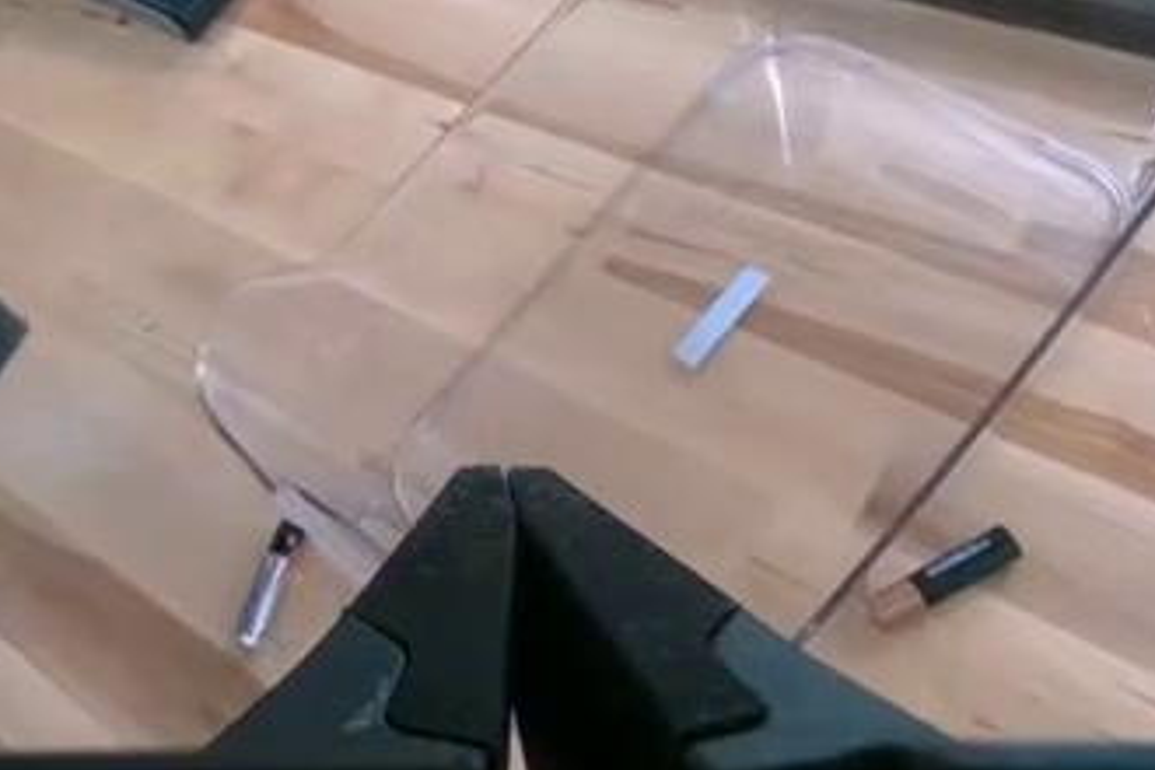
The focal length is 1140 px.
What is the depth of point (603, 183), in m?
0.418
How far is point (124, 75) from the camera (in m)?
0.538
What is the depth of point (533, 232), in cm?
42.0
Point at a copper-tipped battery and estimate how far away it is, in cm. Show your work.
Location: (992, 551)
Edges: (872, 616), (1014, 539)
Size in the image = sqrt((1014 - 872)^2 + (616 - 539)^2) = 162 px
Physical size: about 4.4 cm
Distance = focal length * physical size / size in the image = 1140 * 4.4 / 162 = 31.0 cm
